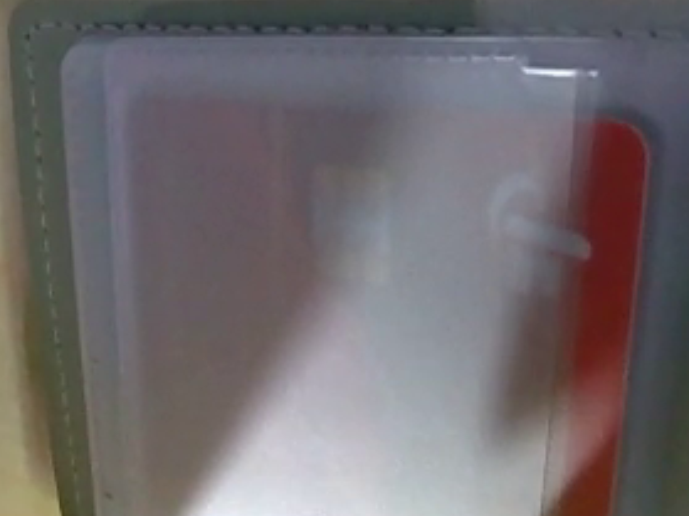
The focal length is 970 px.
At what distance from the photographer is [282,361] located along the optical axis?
0.099 meters

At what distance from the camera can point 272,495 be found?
103mm

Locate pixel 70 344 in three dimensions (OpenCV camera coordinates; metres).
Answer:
(-0.038, 0.012, 0.132)

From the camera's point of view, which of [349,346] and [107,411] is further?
[107,411]

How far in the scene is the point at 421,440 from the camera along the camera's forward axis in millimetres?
92

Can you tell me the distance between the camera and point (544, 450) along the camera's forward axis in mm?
85

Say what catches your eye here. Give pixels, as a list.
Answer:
- clear sleeve (327, 297)

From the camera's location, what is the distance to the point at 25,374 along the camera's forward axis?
13.9 cm

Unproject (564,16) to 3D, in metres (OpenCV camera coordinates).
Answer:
(0.019, -0.021, 0.087)

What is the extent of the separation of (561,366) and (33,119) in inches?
3.13

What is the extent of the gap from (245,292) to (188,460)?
0.023 m

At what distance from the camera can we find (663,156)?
0.075 meters

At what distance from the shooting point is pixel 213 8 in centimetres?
10.7

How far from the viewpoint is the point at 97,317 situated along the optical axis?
0.374 feet

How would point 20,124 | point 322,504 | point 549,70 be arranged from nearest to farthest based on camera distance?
point 549,70, point 322,504, point 20,124

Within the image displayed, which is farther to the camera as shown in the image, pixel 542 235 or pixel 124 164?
pixel 124 164
